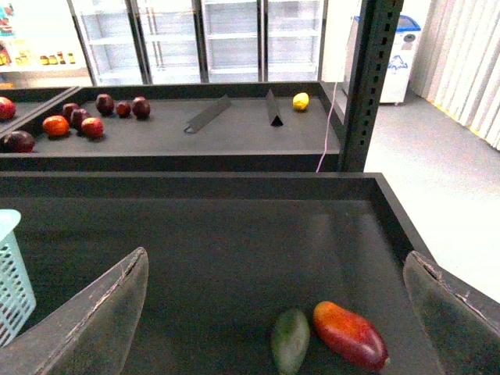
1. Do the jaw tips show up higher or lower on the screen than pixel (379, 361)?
Higher
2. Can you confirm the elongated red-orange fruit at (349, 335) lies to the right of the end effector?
Yep
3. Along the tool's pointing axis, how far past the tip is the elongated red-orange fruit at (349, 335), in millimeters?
214 millimeters
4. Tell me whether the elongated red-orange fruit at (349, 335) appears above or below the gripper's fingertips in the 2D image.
Below
